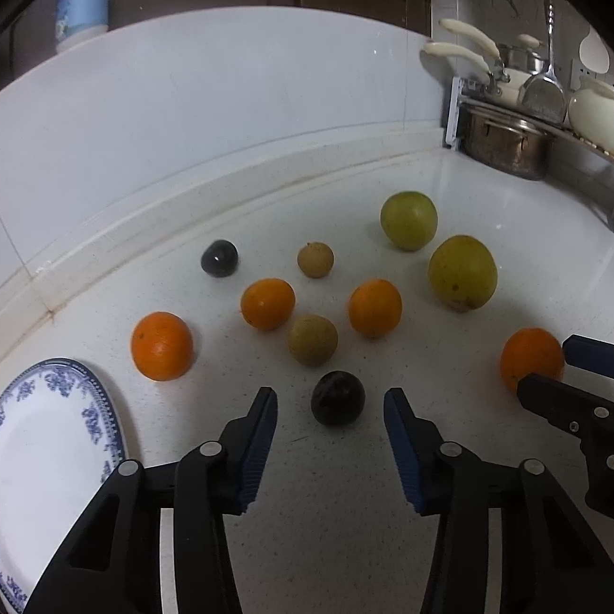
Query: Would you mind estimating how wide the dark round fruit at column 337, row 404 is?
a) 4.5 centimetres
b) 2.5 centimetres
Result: b) 2.5 centimetres
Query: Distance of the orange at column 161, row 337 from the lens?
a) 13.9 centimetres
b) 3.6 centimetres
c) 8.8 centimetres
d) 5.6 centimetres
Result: a) 13.9 centimetres
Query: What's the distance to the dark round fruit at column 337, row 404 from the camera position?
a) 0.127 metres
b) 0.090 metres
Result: a) 0.127 metres
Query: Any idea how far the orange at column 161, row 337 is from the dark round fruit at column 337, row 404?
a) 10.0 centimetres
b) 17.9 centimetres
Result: a) 10.0 centimetres
